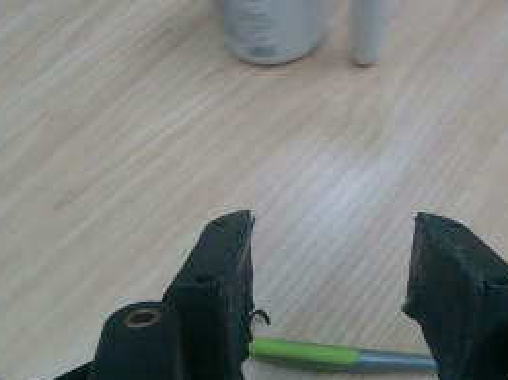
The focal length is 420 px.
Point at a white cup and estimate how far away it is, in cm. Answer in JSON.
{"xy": [275, 28], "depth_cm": 24.1}
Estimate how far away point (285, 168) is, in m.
0.23
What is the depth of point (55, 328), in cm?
20.2
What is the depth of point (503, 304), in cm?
7.4
